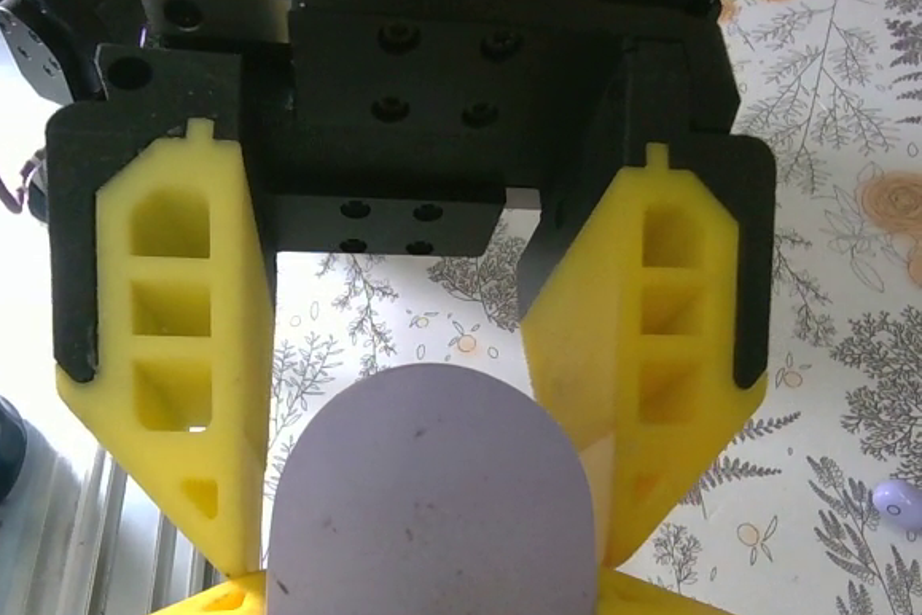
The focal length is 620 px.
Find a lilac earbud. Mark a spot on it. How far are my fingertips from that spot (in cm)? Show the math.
Where the fingertips would meet: pixel (424, 604), depth ~ 9.3 cm
Lilac earbud: pixel (898, 499), depth ~ 22.8 cm
Ahead = object depth - fingertip depth = 22.8 - 9.3 = 13.5 cm
Right of the fingertips ~ 17.8 cm
Down from the fingertips ~ 1.3 cm
Straight-line distance = sqrt(ahead**2 + right**2 + down**2) = sqrt(13.5**2 + 17.8**2 + 1.3**2) = 22.4 cm
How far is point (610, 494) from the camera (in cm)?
9.3
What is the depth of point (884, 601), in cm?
22.5
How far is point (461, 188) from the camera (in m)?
0.129
